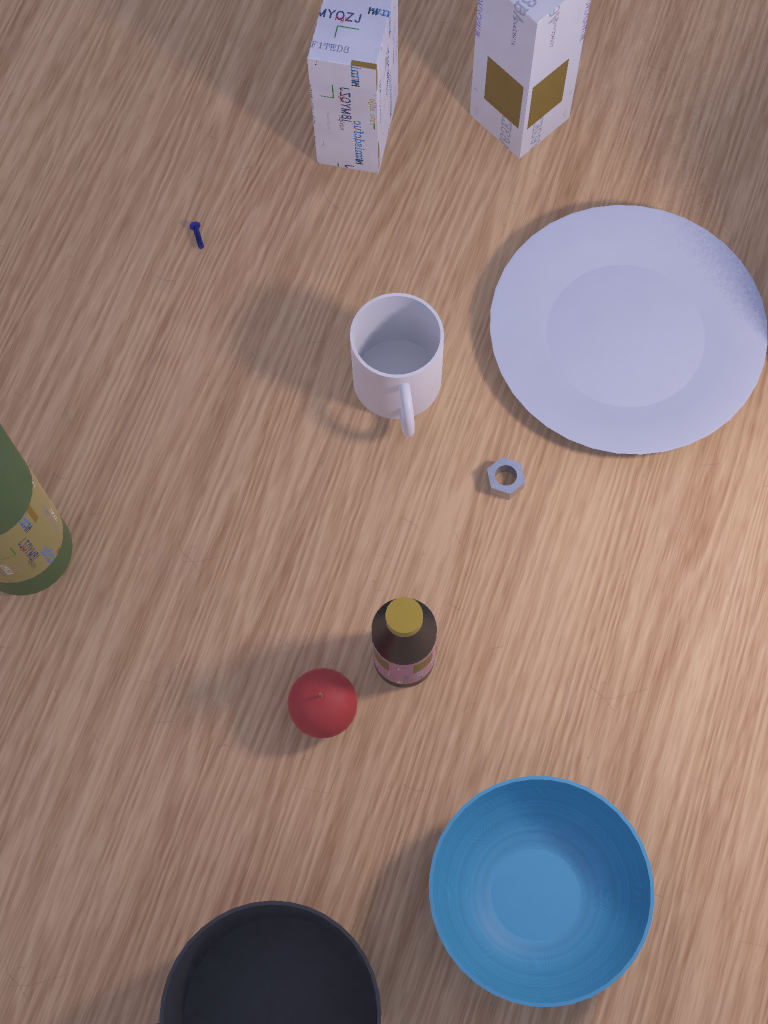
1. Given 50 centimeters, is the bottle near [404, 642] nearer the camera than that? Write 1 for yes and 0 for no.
0
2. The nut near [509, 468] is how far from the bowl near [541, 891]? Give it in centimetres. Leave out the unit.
38
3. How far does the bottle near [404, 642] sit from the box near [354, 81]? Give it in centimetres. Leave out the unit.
52
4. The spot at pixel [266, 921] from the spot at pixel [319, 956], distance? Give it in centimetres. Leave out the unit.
5
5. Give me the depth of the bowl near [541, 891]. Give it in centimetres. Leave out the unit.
125
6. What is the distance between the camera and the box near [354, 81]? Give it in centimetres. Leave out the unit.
135
